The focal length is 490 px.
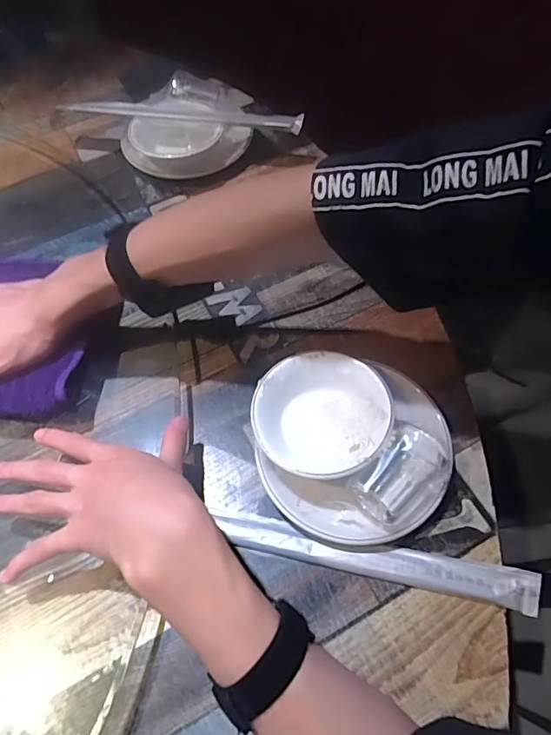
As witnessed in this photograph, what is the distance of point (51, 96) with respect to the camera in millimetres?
722

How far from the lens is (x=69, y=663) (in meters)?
0.359

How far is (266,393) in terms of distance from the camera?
412mm

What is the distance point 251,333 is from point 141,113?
33.1 cm

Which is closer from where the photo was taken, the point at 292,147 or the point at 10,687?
the point at 10,687

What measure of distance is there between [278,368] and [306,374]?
24 mm

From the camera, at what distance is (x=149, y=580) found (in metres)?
0.279

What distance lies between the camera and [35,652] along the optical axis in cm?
36.3

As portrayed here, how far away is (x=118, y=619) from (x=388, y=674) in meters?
0.201

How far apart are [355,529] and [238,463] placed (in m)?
0.114

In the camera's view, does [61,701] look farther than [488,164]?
Yes

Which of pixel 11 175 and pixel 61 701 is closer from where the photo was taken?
pixel 61 701

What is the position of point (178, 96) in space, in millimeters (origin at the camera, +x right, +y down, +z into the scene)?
(-125, -348, 636)

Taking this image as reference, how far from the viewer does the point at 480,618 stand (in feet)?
1.200

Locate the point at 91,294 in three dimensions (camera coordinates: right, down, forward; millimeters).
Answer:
(-149, -59, 399)

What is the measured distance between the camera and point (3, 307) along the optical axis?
0.441 m

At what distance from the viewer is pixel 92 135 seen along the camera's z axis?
674 mm

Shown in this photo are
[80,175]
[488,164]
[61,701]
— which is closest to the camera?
[488,164]

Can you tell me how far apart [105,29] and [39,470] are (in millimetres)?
769

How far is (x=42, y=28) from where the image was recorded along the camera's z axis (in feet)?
2.681

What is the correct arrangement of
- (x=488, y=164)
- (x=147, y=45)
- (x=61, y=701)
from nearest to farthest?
(x=488, y=164) → (x=61, y=701) → (x=147, y=45)

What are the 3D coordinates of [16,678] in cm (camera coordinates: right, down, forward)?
(-18.6, 22.5, 35.6)

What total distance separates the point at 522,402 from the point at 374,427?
292mm
